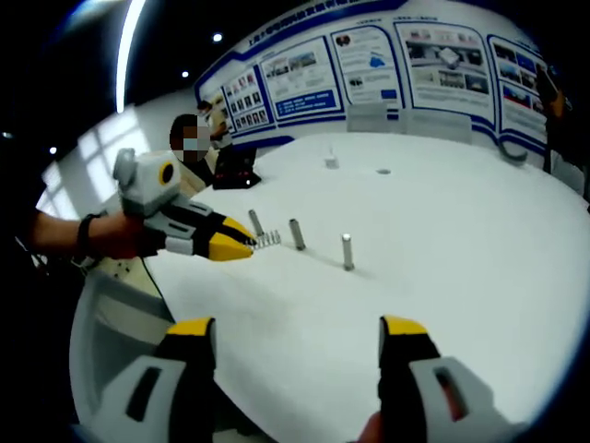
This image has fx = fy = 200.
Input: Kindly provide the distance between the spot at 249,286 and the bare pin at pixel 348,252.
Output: about 157 mm
